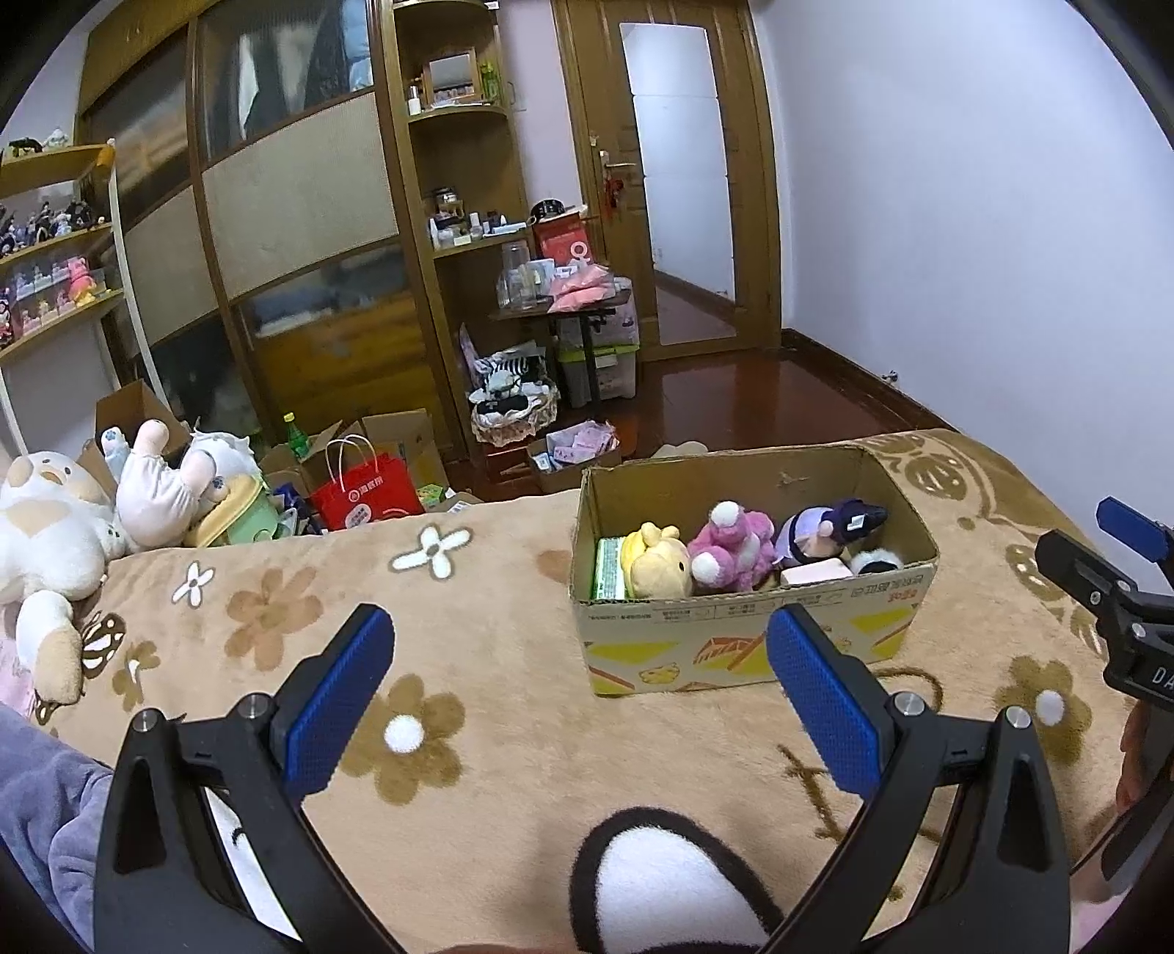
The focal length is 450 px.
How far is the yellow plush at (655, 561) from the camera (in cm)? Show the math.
Actual span ≈ 4.9 cm
Opposite edges: (620, 561), (690, 561)
Span in pixels = 690 - 620 = 70 px
Depth = focal length · actual span / span in pixels = 450 · 4.9 / 70 = 31.5 cm
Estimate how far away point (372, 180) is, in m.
0.98
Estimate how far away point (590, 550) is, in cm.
34.1
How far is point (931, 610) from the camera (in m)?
0.29
